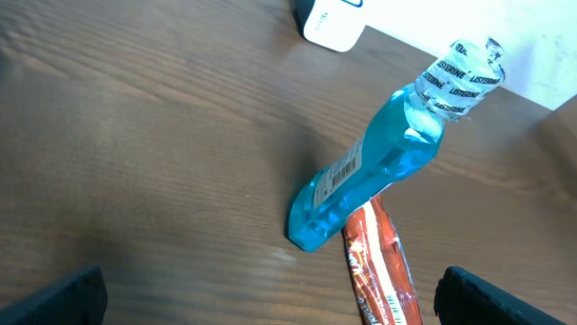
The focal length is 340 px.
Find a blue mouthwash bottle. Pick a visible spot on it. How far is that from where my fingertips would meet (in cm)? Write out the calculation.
Where the fingertips would meet: at (265, 286), depth ≈ 9.5 cm
Blue mouthwash bottle: at (397, 147), depth ≈ 19.7 cm
Ahead = object depth − fingertip depth = 19.7 − 9.5 = 10.2 cm
Right of the fingertips ≈ 7.5 cm
Down from the fingertips ≈ -4.4 cm
Distance = √(ahead² + right² + down²) = √(10.2² + 7.5² + (-4.4)²) = 13.4 cm
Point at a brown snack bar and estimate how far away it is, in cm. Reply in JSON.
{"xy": [378, 264], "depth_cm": 27.8}
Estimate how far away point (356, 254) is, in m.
0.28
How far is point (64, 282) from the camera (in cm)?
8.2
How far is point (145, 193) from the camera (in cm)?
24.0
